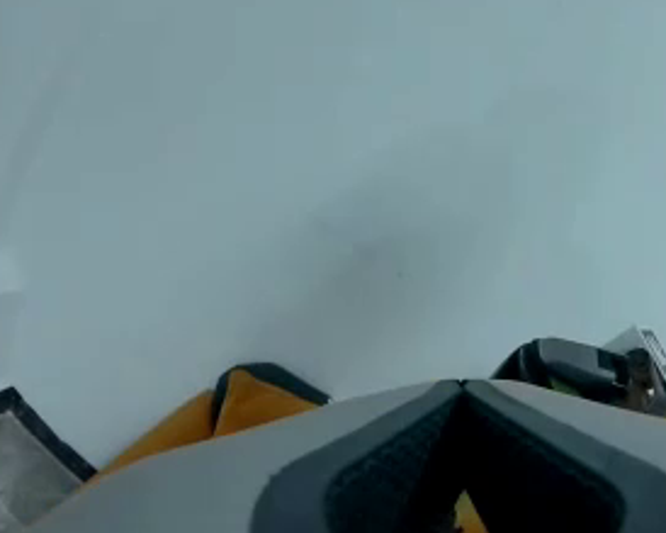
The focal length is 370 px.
how far away is the spot at (506, 254) from the camera in this shot
25.6 inches
What's the range from the camera to the spot at (373, 346)?
28.3 inches
What is the Euclidean distance between the spot at (190, 410) and the spot at (392, 191)?
21.0 inches
Less than 20 inches between the lens and the spot at (137, 174)? Reply YES or NO.
NO
Taking 10 inches as the threshold, is the spot at (190, 410) beyond it from the camera? Reply YES or NO.
YES
